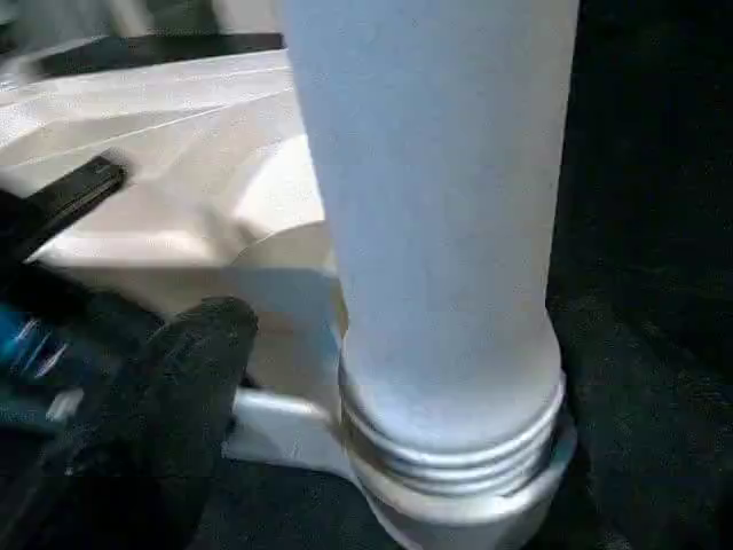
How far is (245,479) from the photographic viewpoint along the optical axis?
0.159m

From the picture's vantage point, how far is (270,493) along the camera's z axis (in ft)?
0.502

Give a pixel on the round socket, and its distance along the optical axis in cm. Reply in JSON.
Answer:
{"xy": [456, 508], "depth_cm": 7.6}

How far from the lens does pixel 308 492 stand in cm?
15.2

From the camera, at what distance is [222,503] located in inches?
6.02

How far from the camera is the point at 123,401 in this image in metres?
0.062

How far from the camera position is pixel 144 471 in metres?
0.059

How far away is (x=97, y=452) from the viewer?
2.22 inches
